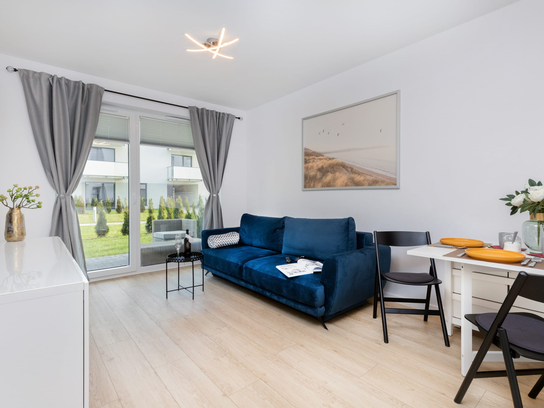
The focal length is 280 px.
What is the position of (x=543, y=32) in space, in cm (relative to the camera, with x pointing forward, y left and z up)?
(224, -215, 135)

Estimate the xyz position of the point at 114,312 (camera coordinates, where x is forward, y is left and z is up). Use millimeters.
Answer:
(2829, 1594, -1095)

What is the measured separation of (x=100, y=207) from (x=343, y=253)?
3323 millimetres

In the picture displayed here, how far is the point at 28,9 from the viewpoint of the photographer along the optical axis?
2.40 m

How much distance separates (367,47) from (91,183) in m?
3.83

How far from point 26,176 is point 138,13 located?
233 cm

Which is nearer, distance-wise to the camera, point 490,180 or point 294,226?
point 490,180

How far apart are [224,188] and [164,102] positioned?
5.51 feet

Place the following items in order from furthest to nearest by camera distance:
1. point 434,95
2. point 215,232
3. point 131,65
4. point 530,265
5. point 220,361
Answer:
1. point 215,232
2. point 131,65
3. point 434,95
4. point 220,361
5. point 530,265

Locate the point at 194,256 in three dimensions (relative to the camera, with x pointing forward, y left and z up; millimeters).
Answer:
(3286, 903, -610)

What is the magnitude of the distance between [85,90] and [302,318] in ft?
12.5

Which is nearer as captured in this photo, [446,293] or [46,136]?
[446,293]

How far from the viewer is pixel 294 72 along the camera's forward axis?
142 inches

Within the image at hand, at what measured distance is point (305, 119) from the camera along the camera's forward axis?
4115 millimetres

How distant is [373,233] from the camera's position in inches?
113

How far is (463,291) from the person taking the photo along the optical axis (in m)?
1.84

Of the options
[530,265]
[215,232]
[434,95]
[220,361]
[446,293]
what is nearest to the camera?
[530,265]

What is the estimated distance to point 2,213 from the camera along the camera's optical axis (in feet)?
10.2

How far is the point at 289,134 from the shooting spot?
4401mm

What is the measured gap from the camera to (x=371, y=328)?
2533mm

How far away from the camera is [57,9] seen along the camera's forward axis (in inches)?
94.4

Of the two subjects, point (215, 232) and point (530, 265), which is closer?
point (530, 265)

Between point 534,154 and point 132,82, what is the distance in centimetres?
458
